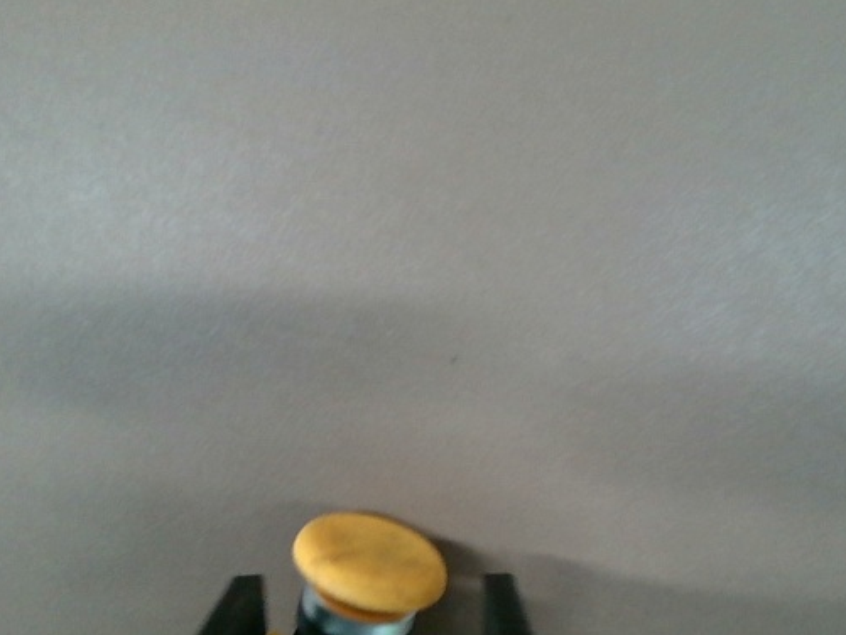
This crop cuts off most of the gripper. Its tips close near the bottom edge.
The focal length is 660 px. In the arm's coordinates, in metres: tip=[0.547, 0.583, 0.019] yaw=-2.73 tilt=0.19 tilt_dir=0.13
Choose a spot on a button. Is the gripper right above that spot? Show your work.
Button: pixel (365, 564)
Going straight down, the gripper lands at: (373, 605)
Gap right in the image ≈ 0.000 m
Gap up in the image ≈ 0.013 m
Image right, in the arm's axes = (cos(yaw), sin(yaw)) = (cos(-2.73), sin(-2.73)) = (-0.916, -0.400)
Image up, in the arm's axes = (-sin(yaw), cos(yaw)) = (0.400, -0.916)
Move = gap right × image right + gap up × image up = 0.000 × (-0.916, -0.400) + 0.013 × (0.400, -0.916) = (0.005, -0.012) m
Goal = tip + move = (0.547, 0.583) + (0.005, -0.012) = (0.552, 0.571) m
Length of the move = √(0.005² + (-0.012)²) = 0.013 m
Lined up (within 0.02 m)? 0.013 < 0.02, so yes
